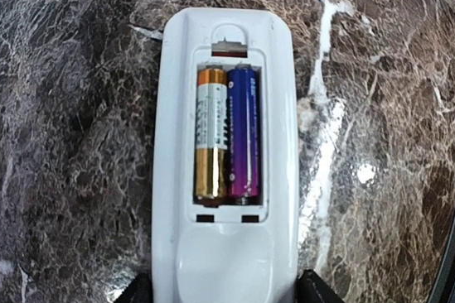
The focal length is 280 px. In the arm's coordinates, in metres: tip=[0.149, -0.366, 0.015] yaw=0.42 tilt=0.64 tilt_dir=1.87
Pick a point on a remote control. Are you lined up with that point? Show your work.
Remote control: pixel (225, 267)
Going straight down, the gripper lands at: (227, 286)
Error right in the picture ≈ -0.001 m
Error up in the picture ≈ 0.012 m
Picture right, in the arm's axes = (cos(yaw), sin(yaw)) = (cos(0.42), sin(0.42)) = (0.913, 0.408)
Picture up, in the arm's axes = (-sin(yaw), cos(yaw)) = (-0.408, 0.913)
Move = error right × picture right + error up × picture up = -0.001 × (0.913, 0.408) + 0.012 × (-0.408, 0.913) = (-0.006, 0.011) m
Target = tip + move = (0.149, -0.366) + (-0.006, 0.011) = (0.143, -0.355) m
Length of the move = √((-0.006)² + 0.011²) = 0.013 m
Lined up (within 0.02 m)? 0.013 < 0.02, so yes
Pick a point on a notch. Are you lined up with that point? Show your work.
Notch: pixel (227, 40)
Going straight down, the gripper lands at: (227, 286)
Error right in the picture ≈ 0.000 m
Error up in the picture ≈ 0.086 m
Picture right, in the arm's axes = (cos(yaw), sin(yaw)) = (cos(0.42), sin(0.42)) = (0.913, 0.408)
Picture up, in the arm's axes = (-sin(yaw), cos(yaw)) = (-0.408, 0.913)
Move = error right × picture right + error up × picture up = 0.000 × (0.913, 0.408) + 0.086 × (-0.408, 0.913) = (-0.035, 0.079) m
Target = tip + move = (0.149, -0.366) + (-0.035, 0.079) = (0.114, -0.287) m
Length of the move = √((-0.035)² + 0.079²) = 0.086 m
Lined up (within 0.02 m)? 0.086 ≥ 0.02, so no
